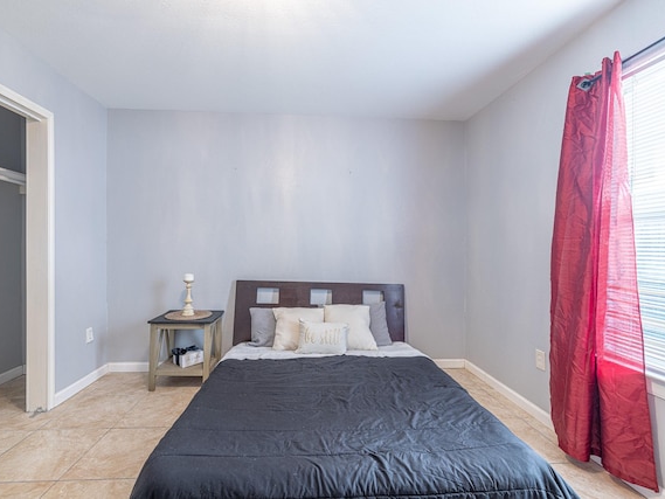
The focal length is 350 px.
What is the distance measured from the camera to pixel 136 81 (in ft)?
8.99

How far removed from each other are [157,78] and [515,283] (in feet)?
10.5

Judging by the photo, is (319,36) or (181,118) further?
(181,118)

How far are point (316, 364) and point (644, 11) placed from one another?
105 inches

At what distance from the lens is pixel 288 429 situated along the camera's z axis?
1.57 meters

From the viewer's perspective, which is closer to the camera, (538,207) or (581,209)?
(581,209)

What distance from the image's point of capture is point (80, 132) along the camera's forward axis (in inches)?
114

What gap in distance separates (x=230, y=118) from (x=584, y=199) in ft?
9.59

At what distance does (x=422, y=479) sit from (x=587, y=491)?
1.08 meters

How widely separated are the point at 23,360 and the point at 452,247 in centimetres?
428

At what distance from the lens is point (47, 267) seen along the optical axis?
249 centimetres

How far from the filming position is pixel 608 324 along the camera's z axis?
1.84 meters

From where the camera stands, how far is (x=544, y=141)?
2448 millimetres

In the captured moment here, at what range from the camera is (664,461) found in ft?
5.43

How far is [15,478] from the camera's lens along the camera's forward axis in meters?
1.76

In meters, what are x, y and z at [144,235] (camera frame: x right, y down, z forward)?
(-1.80, -0.13, 3.30)

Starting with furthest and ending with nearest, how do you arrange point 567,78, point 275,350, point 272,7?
point 275,350, point 567,78, point 272,7

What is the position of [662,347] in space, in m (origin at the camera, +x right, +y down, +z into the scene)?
(1.56, 0.47, 1.72)

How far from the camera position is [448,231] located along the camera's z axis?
3538 millimetres

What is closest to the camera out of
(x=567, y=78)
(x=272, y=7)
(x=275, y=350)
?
(x=272, y=7)

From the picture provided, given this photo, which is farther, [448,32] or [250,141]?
[250,141]

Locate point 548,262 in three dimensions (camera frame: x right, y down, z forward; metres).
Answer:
(1.45, 0.09, 2.41)

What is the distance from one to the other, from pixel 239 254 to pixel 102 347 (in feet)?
5.01
